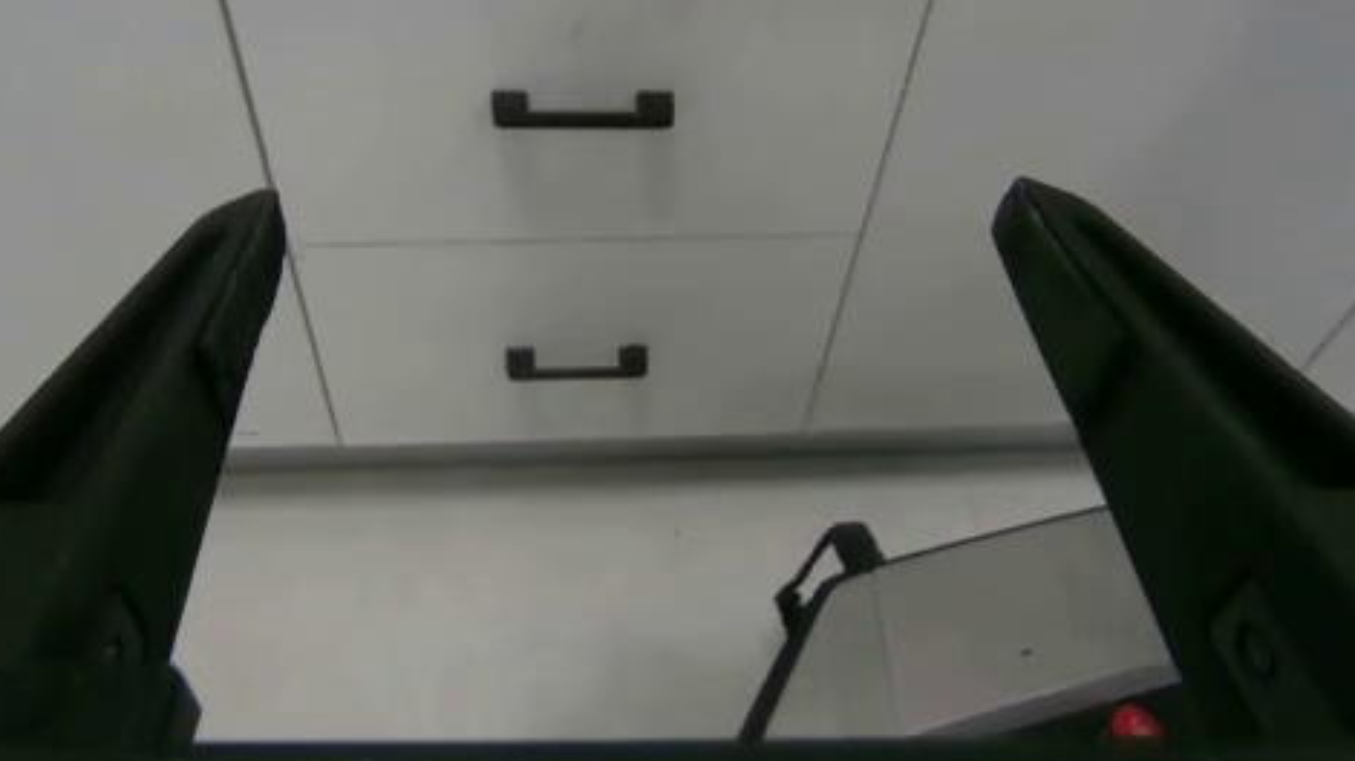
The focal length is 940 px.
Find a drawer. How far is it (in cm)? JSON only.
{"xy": [745, 12], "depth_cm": 50.3}
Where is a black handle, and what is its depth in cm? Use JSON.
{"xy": [650, 116], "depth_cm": 52.6}
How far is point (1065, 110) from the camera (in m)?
0.557
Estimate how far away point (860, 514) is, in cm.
82.4
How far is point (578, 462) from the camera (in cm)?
84.6
